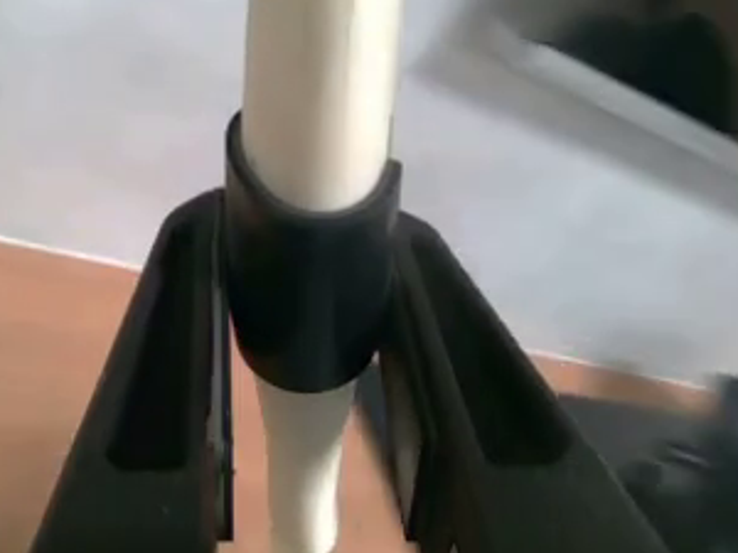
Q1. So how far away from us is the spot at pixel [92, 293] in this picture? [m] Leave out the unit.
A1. 0.700

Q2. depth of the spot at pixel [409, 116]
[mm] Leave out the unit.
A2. 772

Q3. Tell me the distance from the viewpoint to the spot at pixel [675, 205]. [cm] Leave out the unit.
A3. 87.6

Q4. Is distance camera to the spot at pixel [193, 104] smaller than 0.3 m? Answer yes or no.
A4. No

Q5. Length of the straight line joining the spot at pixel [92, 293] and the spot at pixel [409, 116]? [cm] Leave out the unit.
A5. 34.1

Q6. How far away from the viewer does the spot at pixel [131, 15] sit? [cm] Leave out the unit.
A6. 60.2

